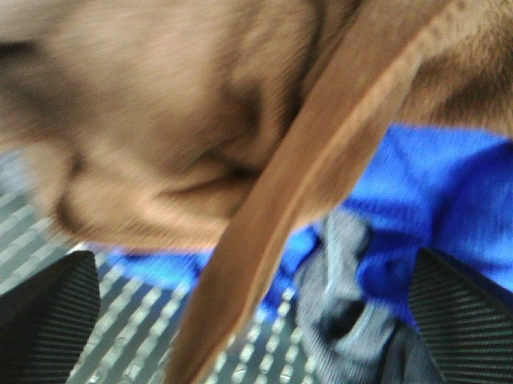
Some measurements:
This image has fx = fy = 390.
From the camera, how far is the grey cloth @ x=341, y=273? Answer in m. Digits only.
0.172

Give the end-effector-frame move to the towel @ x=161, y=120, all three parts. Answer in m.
left: 0.035, up: 0.038, forward: 0.047

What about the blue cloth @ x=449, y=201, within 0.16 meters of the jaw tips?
Yes.

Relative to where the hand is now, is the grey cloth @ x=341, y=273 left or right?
right

